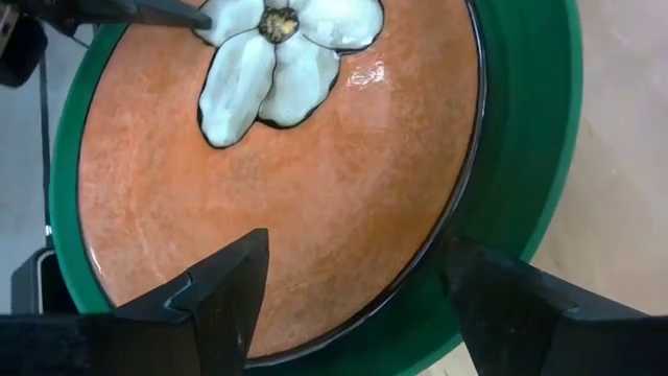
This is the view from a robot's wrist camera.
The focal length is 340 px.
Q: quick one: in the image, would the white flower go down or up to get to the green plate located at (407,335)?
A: down
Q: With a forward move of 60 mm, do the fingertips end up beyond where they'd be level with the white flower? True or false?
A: false
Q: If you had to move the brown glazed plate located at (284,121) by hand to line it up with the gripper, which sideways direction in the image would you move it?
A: right
